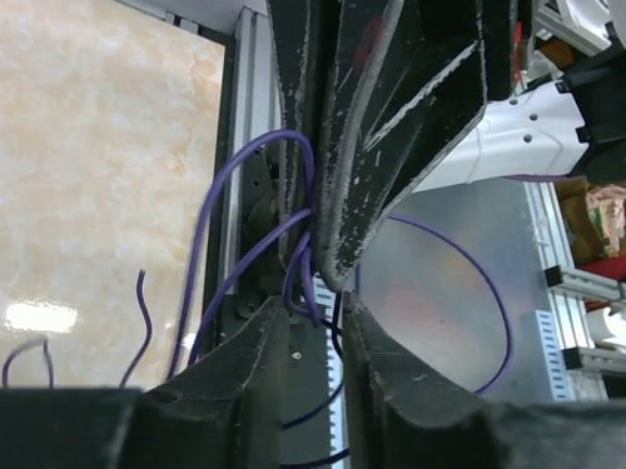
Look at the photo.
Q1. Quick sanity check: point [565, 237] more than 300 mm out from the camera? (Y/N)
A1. Y.

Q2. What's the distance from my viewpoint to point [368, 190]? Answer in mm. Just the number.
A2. 131

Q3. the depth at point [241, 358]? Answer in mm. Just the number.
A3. 93

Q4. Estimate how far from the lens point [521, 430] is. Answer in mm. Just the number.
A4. 32

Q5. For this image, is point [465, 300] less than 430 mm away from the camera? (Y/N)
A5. N.

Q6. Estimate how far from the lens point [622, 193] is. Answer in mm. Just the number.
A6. 2262

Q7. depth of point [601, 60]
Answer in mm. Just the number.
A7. 390

